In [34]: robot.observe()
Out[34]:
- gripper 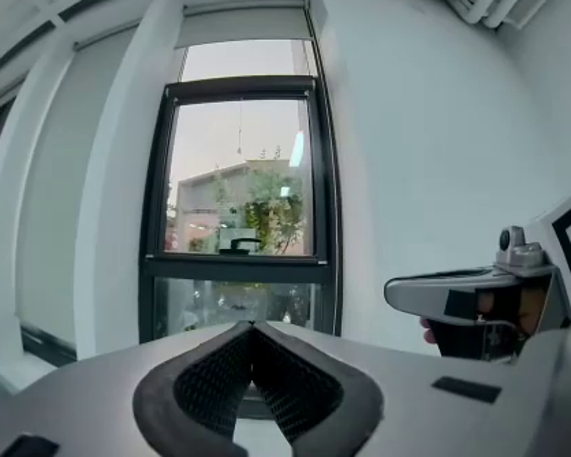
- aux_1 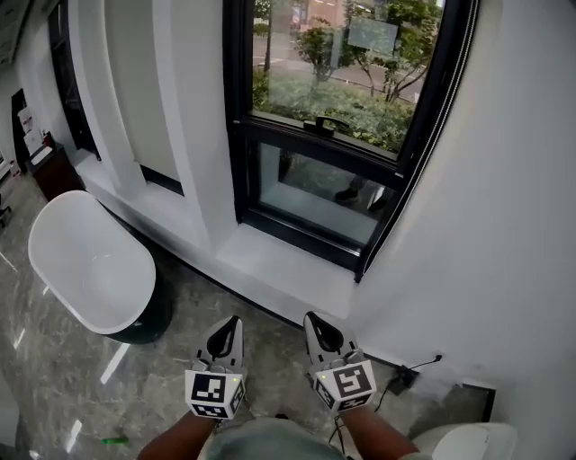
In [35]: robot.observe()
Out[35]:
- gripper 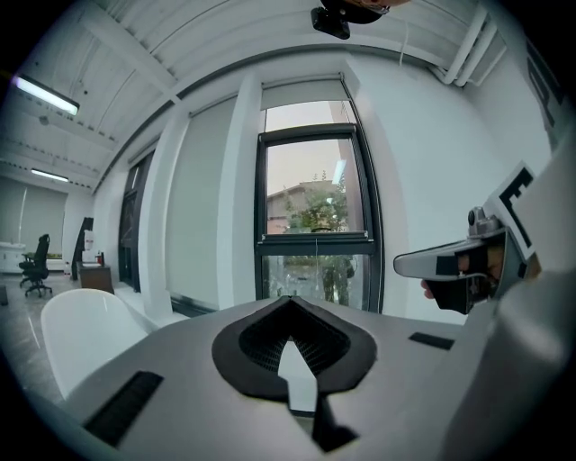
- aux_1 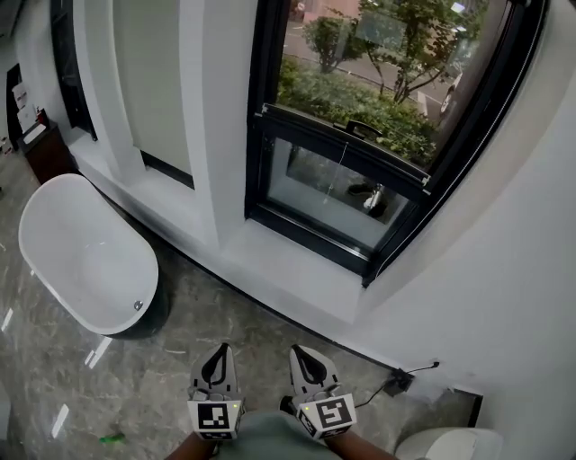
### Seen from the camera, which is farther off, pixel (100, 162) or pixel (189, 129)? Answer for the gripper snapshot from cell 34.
My answer is pixel (189, 129).

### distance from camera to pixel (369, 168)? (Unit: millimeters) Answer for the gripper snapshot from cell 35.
Estimated at 735 mm.

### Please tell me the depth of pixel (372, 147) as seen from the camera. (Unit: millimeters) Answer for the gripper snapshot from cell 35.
Depth: 705 mm.

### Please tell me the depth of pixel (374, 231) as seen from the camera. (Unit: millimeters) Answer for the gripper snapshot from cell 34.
Its depth is about 588 mm.

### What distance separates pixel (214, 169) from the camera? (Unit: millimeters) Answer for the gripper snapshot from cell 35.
The depth is 892 mm.

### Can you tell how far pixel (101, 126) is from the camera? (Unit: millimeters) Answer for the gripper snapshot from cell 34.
The camera is 485 mm from pixel (101, 126).

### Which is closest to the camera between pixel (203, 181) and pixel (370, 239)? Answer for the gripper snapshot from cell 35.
Pixel (370, 239) sits closer.

